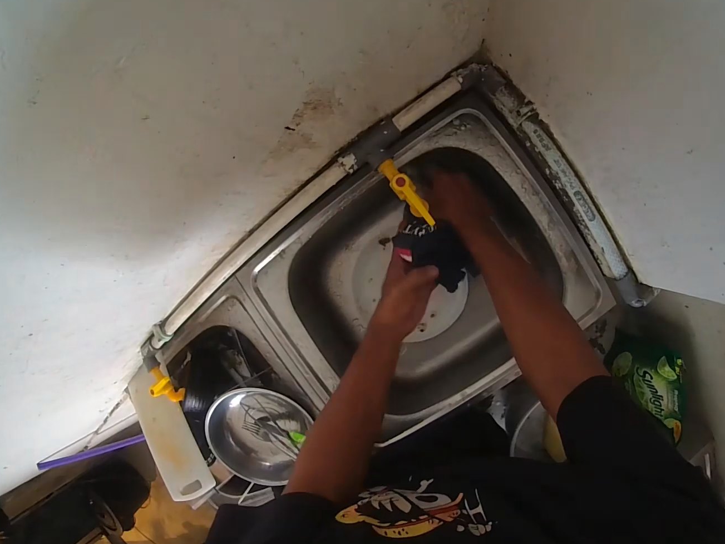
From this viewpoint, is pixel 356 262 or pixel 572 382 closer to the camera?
pixel 572 382

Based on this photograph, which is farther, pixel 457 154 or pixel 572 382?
pixel 457 154

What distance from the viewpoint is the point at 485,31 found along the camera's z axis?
12.93 inches

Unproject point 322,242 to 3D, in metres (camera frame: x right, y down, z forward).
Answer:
(-0.074, -0.054, 0.630)

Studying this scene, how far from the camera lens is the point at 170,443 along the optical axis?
560 millimetres

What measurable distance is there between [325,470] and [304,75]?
390 mm

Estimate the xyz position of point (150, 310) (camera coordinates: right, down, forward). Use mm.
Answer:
(-327, 55, 451)

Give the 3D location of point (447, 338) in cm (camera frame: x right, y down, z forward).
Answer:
(16.6, 13.1, 65.0)

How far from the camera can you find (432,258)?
0.45 meters

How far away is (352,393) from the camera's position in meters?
0.39

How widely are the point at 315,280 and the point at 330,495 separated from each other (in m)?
0.39

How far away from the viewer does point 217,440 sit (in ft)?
1.86

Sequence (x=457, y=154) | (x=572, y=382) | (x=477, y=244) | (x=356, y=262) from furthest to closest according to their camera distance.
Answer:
1. (x=356, y=262)
2. (x=457, y=154)
3. (x=477, y=244)
4. (x=572, y=382)

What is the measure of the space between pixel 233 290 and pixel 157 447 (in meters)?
0.42

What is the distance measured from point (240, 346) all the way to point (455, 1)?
0.69 meters

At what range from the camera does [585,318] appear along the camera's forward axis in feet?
1.48

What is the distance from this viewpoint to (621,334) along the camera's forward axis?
516 mm

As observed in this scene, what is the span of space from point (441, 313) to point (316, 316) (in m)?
0.24

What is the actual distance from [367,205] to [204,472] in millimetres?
612

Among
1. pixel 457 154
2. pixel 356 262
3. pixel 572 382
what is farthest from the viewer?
pixel 356 262

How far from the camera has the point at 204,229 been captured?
14.29 inches

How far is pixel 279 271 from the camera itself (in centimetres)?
56.0
